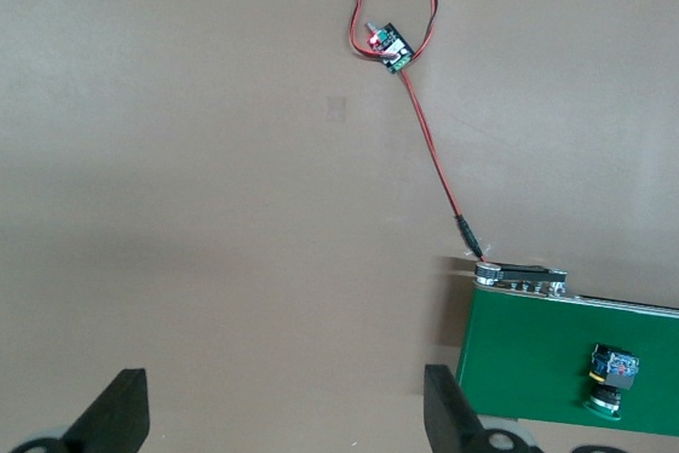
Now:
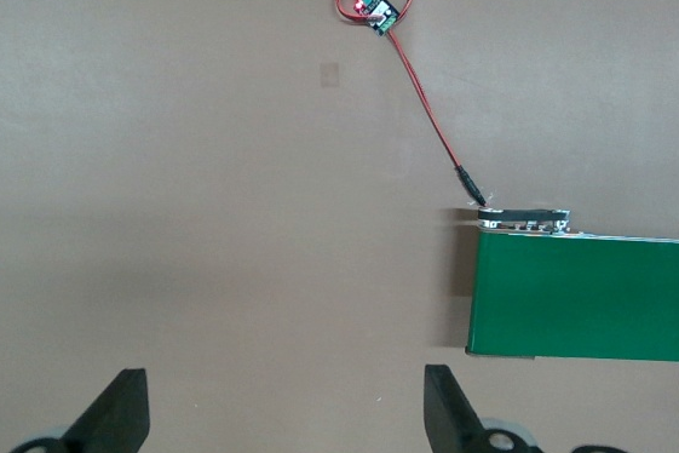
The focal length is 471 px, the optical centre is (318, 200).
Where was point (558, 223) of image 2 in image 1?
[554, 284]
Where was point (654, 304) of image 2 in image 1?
[641, 375]
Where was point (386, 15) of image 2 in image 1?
[401, 53]
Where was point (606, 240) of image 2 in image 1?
[601, 307]
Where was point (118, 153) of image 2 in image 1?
[105, 168]
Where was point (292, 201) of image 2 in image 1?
[284, 235]
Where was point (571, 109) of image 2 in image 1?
[578, 167]
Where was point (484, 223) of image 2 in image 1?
[481, 280]
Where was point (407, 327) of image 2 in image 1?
[390, 373]
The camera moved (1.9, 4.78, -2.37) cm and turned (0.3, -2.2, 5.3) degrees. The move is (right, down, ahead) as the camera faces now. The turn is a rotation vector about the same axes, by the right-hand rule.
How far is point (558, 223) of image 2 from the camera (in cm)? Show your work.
Match in image 1: (554, 284)
Lens distortion: small
With the camera's turn undone = (554, 284) rotated by (-0.3, 2.2, -5.3) degrees = (584, 265)
Parallax in y = 265 - 223 = 42 px
Pixels from centre = 265 - 200 = 65 px
Depth = (focal length · move down - pixels from centre · move ahead) / parallax = (471 · 4.78 - 65 · (-2.37)) / 42 = (2251.38 - (-154.05)) / 42 = 2405.43 / 42 = 57.3 cm
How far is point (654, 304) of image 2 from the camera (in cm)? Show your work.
Match in image 1: (641, 375)
Lens distortion: small
With the camera's turn undone = (641, 375) rotated by (-0.3, 2.2, -5.3) degrees = (684, 350)
Parallax in y = 350 - 304 = 46 px
Pixels from centre = 350 - 200 = 150 px
Depth = (focal length · move down - pixels from centre · move ahead) / parallax = (471 · 4.78 - 150 · (-2.37)) / 46 = (2251.38 - (-355.5)) / 46 = 2606.88 / 46 = 56.7 cm
